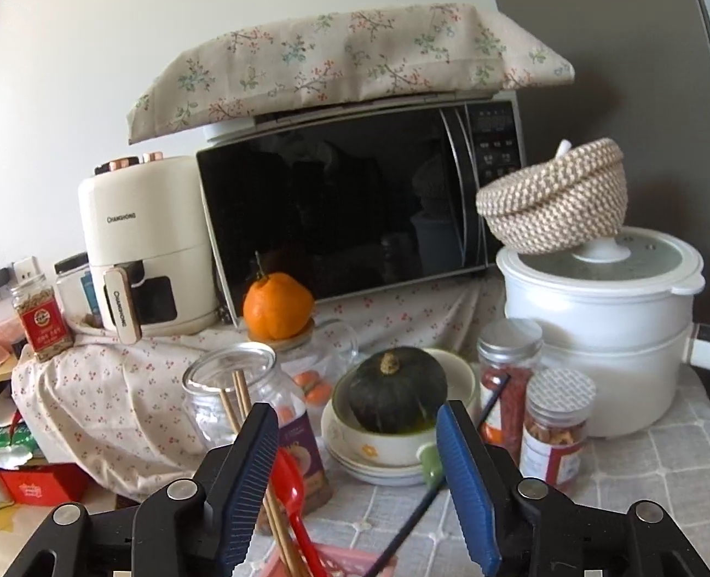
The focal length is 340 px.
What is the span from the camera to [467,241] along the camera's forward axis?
56.7cm

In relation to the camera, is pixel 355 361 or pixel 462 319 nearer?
pixel 355 361

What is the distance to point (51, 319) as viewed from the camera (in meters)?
0.586

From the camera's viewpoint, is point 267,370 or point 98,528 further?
point 267,370

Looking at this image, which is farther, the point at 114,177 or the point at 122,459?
the point at 122,459

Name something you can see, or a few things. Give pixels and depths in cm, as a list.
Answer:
- wooden chopsticks [281, 535]: 20.5 cm
- red spoon [297, 513]: 21.5 cm

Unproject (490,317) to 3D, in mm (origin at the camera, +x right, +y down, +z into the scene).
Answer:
(229, 48, 651)

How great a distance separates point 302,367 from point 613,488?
1.351 feet

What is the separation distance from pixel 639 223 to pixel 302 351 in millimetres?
547

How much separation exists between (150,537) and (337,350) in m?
0.515

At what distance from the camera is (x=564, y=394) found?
276 millimetres

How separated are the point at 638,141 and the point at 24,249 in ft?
4.313

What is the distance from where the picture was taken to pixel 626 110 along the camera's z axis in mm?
477

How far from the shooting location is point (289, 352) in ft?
1.490

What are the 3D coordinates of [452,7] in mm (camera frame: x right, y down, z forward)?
(137, -398, 454)

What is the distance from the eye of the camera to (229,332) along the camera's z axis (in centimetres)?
60.5

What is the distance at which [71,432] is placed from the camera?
550 mm

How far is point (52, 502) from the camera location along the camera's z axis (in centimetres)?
69.5
